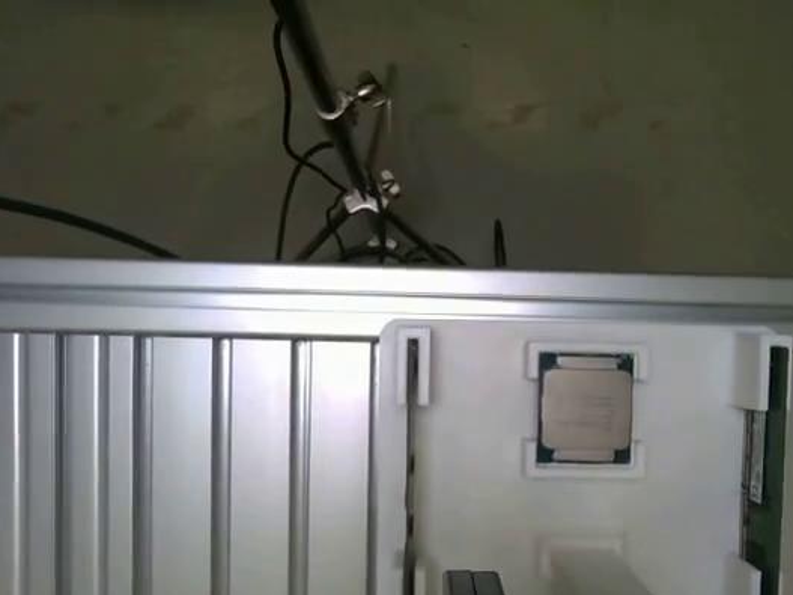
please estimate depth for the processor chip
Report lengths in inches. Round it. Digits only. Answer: 11
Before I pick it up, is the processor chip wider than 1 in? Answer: yes
